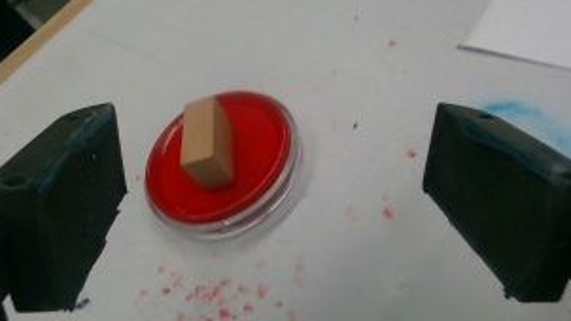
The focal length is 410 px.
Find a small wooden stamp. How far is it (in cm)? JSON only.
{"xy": [207, 140], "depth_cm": 17.0}
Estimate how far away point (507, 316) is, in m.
0.128
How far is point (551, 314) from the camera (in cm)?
12.4
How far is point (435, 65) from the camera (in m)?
0.196
